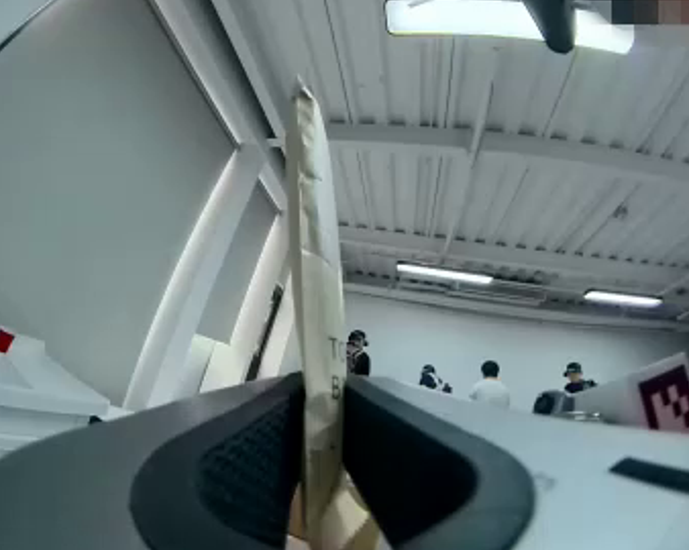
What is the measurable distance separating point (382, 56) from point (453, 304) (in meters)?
3.789

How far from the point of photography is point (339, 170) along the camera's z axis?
2.895 m

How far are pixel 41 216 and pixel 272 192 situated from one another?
206.2 cm

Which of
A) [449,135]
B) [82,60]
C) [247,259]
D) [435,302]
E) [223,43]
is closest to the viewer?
[82,60]

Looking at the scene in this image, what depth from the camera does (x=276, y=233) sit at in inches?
125.19

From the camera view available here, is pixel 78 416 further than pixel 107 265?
No

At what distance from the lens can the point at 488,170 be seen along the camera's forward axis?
241.5cm

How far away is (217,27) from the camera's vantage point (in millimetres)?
1430

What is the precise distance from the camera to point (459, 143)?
80.12 inches

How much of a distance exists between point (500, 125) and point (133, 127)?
239.9 cm

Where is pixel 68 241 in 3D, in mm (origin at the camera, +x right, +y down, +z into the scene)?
(-1298, -116, 1134)

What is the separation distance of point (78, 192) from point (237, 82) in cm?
128.2

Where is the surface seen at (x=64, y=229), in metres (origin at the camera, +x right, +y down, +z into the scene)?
(-1.296, -0.170, 1.099)

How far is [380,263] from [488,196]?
6.932 feet

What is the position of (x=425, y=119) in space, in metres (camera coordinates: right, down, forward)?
(0.617, -1.144, 2.075)

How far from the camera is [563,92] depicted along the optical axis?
1.535m

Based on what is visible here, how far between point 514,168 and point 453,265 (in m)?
1.899

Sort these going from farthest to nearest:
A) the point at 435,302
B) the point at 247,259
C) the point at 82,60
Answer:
the point at 435,302
the point at 247,259
the point at 82,60

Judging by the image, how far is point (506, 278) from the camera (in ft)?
13.804

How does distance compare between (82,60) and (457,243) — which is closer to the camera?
(82,60)

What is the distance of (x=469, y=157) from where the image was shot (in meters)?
2.036

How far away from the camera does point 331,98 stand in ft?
6.744

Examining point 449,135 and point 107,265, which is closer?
point 107,265
